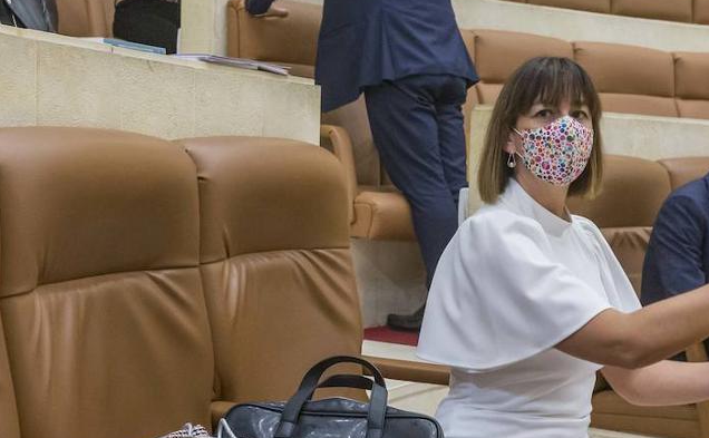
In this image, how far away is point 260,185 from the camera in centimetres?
180

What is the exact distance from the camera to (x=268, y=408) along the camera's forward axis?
1511mm

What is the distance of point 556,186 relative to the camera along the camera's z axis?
5.40 feet

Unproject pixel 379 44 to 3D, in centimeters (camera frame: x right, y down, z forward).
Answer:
(6, -44, 301)

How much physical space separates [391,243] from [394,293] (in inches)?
5.9

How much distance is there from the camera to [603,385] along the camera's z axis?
2.85 metres

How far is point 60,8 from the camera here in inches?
142

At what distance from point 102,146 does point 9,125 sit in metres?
0.24

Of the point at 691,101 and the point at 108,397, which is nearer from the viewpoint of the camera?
the point at 108,397

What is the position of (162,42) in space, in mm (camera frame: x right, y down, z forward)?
(-561, -517, 3572)

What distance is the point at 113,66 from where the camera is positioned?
1829mm

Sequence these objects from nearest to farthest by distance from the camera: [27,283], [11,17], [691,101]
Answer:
[27,283], [11,17], [691,101]

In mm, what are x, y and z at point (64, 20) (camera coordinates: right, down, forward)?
(-844, -579, 3583)

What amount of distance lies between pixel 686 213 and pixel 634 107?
7.90 feet

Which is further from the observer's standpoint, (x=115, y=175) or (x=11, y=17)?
(x=11, y=17)

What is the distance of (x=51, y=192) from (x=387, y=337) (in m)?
1.97

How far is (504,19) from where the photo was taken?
474 centimetres

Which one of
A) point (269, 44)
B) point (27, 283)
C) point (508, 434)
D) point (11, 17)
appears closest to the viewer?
point (27, 283)

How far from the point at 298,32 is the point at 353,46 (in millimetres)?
439

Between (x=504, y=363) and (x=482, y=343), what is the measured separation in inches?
1.8

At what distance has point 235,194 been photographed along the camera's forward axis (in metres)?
1.75

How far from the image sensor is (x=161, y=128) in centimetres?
195

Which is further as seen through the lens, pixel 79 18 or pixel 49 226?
pixel 79 18
